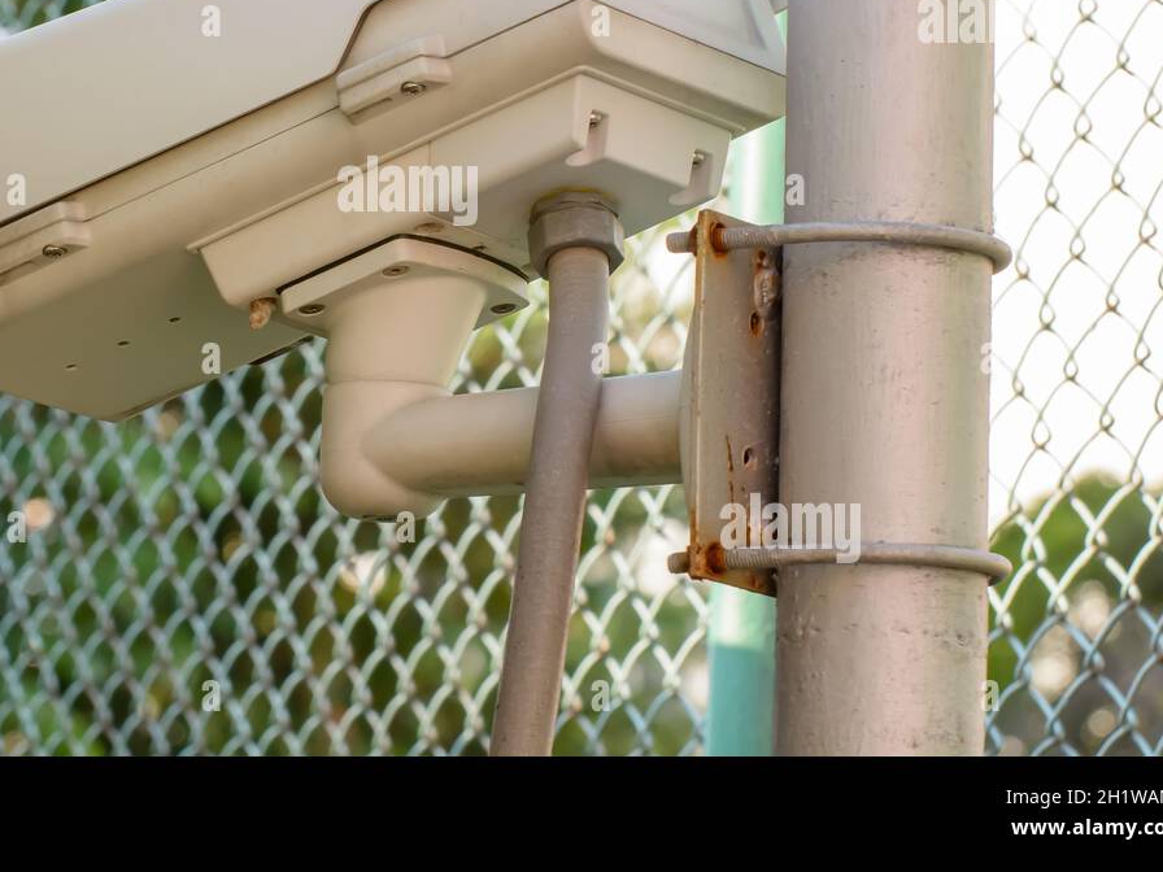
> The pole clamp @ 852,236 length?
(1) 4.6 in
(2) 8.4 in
(1)
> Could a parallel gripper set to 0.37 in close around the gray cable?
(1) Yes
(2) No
(2)
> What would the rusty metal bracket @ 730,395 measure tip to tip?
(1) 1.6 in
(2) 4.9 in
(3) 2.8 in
(2)
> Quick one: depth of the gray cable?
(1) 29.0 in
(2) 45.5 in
(2)
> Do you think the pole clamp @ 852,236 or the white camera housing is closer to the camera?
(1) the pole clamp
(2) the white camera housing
(1)
